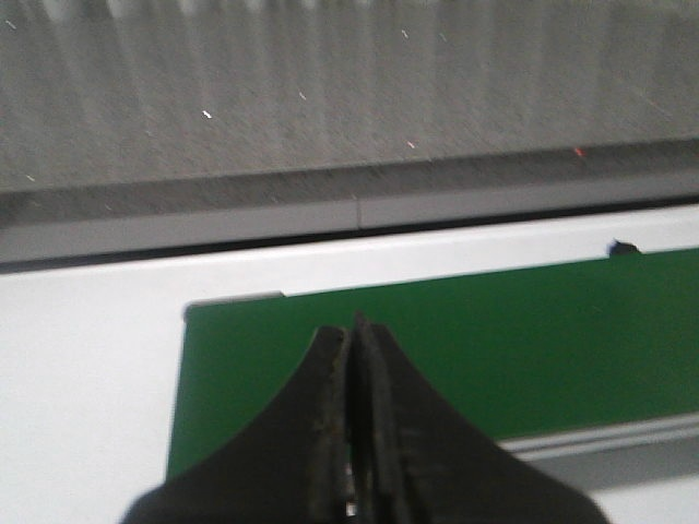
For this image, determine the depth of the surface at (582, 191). It's roughly 0.611 m from the lens.
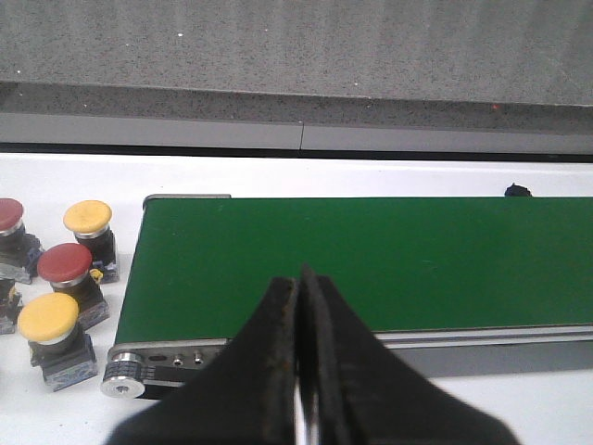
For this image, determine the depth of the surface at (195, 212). It's roughly 0.409 m from the lens.
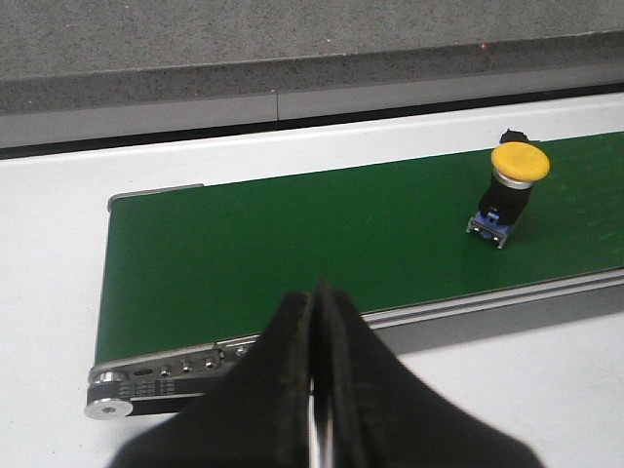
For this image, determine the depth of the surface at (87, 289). It's roughly 0.419 m from the lens.
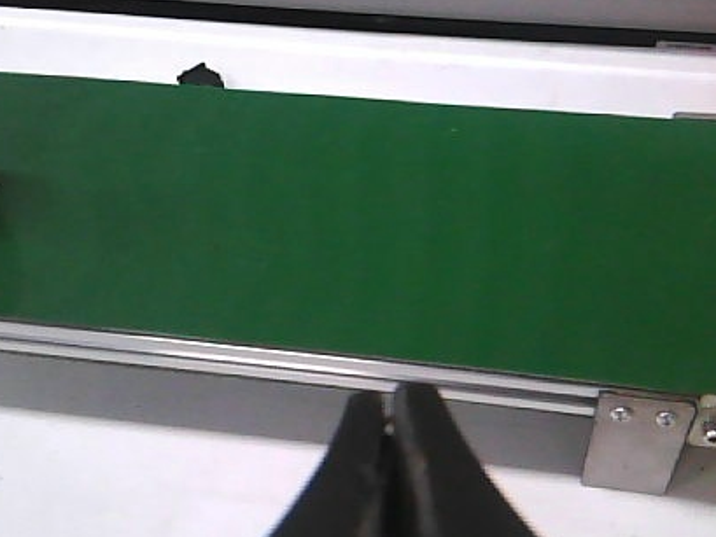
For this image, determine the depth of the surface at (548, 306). It's roughly 0.325 m from the lens.
